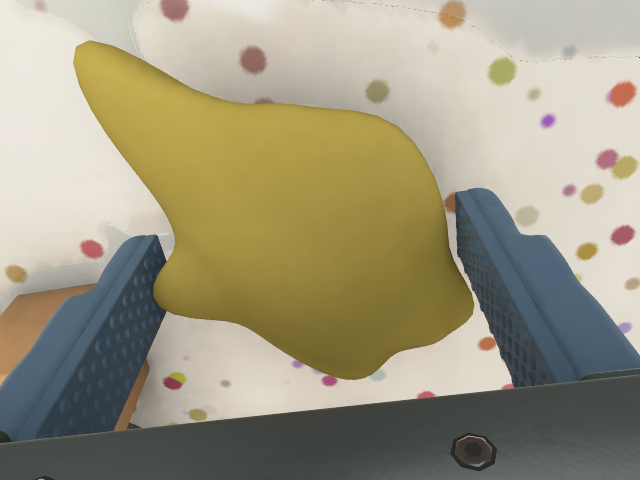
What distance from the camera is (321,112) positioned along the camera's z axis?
12.1 cm

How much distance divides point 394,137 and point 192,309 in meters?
0.069

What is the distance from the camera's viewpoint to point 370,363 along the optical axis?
0.146 meters

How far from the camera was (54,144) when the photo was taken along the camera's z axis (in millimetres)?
180

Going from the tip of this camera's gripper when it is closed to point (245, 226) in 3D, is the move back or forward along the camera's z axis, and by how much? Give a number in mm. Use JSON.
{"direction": "back", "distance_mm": 28}

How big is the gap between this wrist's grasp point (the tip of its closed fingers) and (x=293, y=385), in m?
0.110

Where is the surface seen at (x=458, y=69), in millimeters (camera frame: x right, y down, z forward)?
(44, -54, 166)

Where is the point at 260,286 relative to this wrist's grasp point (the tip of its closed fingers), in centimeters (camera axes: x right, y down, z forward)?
(-1.1, 1.1, -2.2)

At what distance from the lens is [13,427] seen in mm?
89

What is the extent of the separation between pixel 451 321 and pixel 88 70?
0.374ft

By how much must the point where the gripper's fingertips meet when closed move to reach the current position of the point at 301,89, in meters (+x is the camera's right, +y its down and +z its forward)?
(-0.003, -0.049, 0.017)

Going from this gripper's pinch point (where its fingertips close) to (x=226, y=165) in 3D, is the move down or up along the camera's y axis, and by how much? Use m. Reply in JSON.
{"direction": "up", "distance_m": 0.018}

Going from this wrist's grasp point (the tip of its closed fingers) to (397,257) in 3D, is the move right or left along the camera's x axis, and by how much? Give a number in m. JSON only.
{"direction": "right", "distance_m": 0.024}

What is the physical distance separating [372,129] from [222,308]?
0.061 meters

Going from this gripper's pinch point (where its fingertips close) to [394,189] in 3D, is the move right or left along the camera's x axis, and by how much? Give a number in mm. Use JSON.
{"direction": "right", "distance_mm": 22}

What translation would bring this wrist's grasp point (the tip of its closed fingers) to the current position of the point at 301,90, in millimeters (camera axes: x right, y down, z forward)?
(-3, -49, 17)

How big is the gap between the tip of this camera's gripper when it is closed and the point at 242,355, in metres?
0.098

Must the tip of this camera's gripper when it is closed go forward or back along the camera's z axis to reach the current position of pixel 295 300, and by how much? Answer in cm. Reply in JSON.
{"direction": "back", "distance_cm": 2.2}

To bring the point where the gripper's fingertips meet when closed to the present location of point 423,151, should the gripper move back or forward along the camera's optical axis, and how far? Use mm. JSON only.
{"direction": "forward", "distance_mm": 27}

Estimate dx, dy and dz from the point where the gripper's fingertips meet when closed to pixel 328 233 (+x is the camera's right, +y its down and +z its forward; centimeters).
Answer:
(0.6, -0.2, -2.3)
